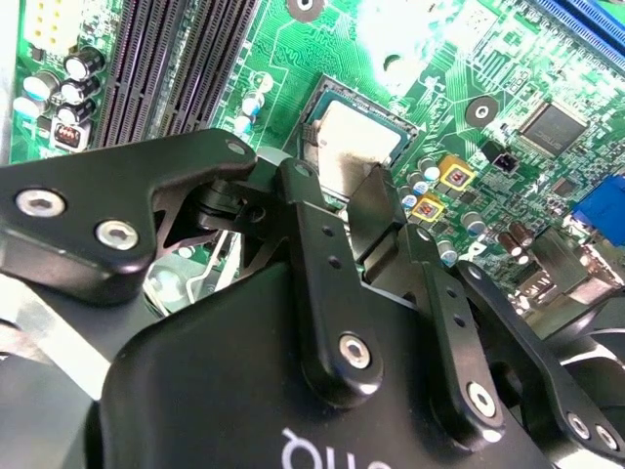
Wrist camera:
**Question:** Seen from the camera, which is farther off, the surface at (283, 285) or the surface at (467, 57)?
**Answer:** surface at (467, 57)

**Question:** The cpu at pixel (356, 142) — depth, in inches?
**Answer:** 6

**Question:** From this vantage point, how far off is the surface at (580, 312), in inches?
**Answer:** 6

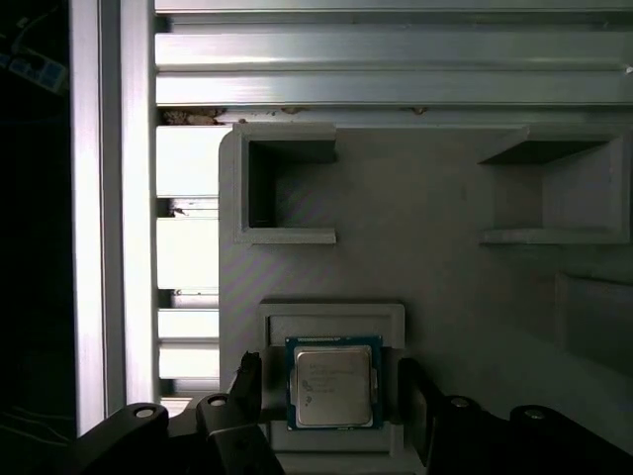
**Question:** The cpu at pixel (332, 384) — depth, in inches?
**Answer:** 6

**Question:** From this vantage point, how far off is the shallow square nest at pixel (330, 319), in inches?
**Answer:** 6

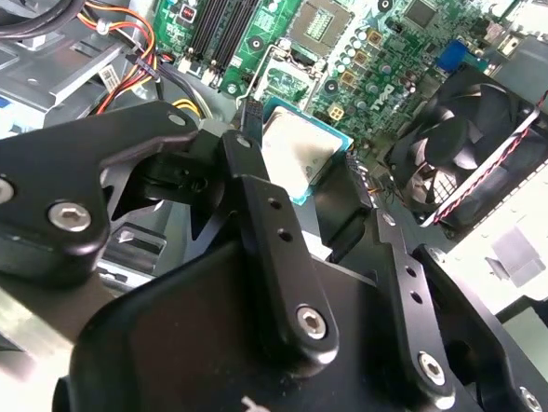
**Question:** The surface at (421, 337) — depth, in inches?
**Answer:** 3

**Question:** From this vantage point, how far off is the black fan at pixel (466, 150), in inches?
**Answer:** 9

